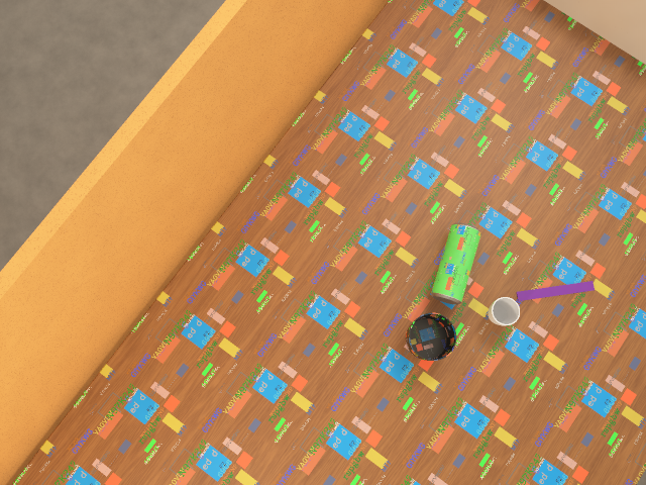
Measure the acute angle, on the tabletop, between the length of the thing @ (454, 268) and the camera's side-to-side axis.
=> 72 deg
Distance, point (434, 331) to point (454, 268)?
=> 12 cm
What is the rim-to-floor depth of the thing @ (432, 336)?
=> 6 cm
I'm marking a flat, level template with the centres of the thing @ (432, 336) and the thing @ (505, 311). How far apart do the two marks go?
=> 13 cm
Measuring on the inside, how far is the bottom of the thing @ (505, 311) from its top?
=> 5 cm
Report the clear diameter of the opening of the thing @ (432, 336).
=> 7 cm
